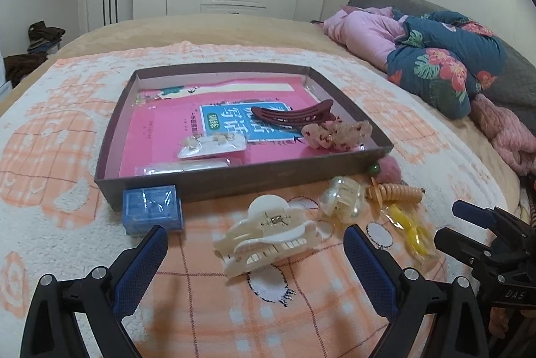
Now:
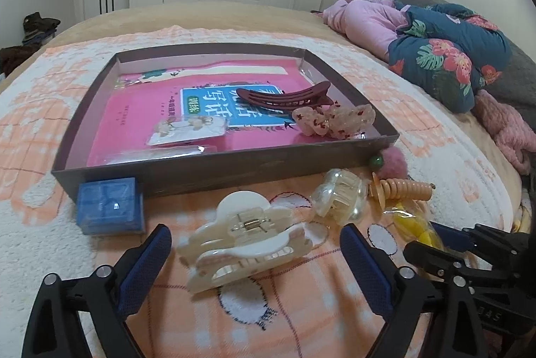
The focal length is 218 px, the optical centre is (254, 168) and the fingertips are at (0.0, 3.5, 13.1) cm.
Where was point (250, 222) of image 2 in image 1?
[275, 218]
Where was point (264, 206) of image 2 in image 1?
[284, 206]
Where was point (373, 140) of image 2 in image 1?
[370, 152]
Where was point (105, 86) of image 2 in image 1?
[129, 102]
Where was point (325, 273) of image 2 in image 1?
[332, 262]
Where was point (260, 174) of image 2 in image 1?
[276, 181]
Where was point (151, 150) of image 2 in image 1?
[183, 162]
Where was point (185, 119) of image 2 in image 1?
[208, 135]
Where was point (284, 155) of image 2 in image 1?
[295, 166]
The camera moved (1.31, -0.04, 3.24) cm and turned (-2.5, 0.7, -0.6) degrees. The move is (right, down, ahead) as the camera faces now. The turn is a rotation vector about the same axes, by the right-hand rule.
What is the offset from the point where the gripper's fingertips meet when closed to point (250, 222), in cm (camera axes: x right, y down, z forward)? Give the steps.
Match in image 1: (275, 218)
Lens distortion: small
Corrected for the turn = (275, 218) rotated by (2.5, -0.7, 0.6) degrees = (272, 208)
Disparity in x = 272 - 250 = 22 px
Pixels from centre = 272 - 254 = 18 px
Depth = (focal length * move right - pixels from centre * move ahead) / disparity = (218 * 1.31 - 18 * 3.24) / 22 = (285.58 - 58.32) / 22 = 227.26 / 22 = 10.3 cm
Right of the camera = (x - centre x) * depth / focal length = (250 - 254) * 10.3 / 218 = -0.2 cm
Down from the camera = (y - centre y) * depth / focal length = (222 - 168) * 10.3 / 218 = 2.6 cm
From the fingertips = (right, down, depth) - fingertips = (-0.2, 2.6, 10.3) - (0.0, 3.5, 13.1) = (-0.2, -0.9, -2.8) cm
Between the fingers? maybe
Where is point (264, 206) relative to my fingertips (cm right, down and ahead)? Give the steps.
Match in image 1: (284, 206)
Lens distortion: small
Corrected for the turn = (284, 206) rotated by (2.5, -0.7, 0.6) degrees = (281, 197)
Disparity in x = 281 - 264 = 17 px
Pixels from centre = 281 - 254 = 27 px
Depth = (focal length * move right - pixels from centre * move ahead) / disparity = (218 * 1.31 - 27 * 3.24) / 17 = (285.58 - 87.48) / 17 = 198.1 / 17 = 11.7 cm
Right of the camera = (x - centre x) * depth / focal length = (264 - 254) * 11.7 / 218 = 0.5 cm
Down from the camera = (y - centre y) * depth / focal length = (206 - 168) * 11.7 / 218 = 2.0 cm
From the fingertips = (right, down, depth) - fingertips = (0.5, 2.0, 11.7) - (0.0, 3.5, 13.1) = (0.5, -1.5, -1.4) cm
Between the fingers? maybe
